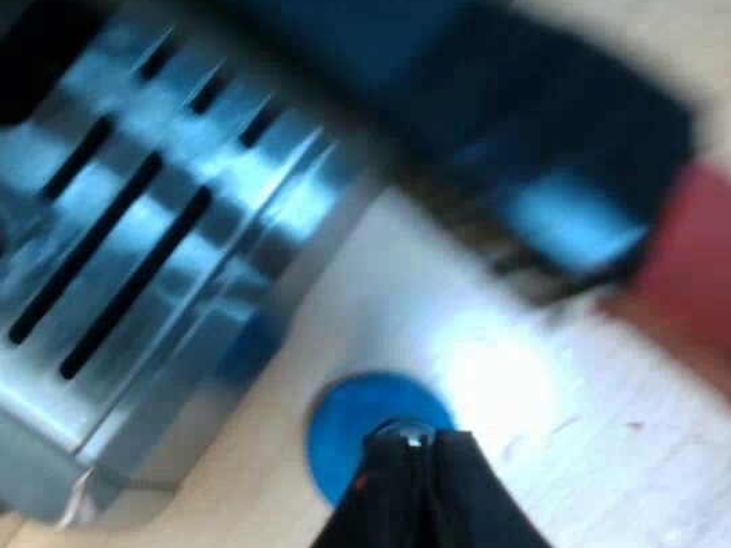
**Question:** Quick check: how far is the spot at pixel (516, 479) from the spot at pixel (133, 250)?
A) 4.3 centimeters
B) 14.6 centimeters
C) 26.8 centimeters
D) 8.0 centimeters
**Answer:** B) 14.6 centimeters

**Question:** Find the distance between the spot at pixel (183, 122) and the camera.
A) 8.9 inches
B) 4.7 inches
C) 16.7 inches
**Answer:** A) 8.9 inches

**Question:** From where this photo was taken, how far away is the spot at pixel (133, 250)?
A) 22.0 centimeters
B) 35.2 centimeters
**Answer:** A) 22.0 centimeters

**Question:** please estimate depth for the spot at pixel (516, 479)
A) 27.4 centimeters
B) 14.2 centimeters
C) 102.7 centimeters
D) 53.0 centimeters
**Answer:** A) 27.4 centimeters

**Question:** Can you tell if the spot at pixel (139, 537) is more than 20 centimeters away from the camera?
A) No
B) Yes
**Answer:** B) Yes

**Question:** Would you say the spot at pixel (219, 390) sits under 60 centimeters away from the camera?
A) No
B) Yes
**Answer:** B) Yes

